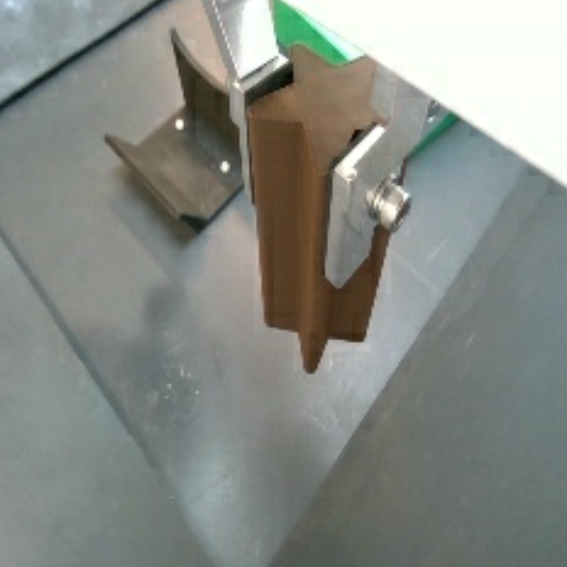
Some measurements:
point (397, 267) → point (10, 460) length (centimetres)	32
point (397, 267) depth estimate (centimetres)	36
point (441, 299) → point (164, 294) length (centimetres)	25
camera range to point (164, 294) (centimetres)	35
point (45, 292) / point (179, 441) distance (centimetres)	18
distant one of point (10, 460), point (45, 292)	point (45, 292)
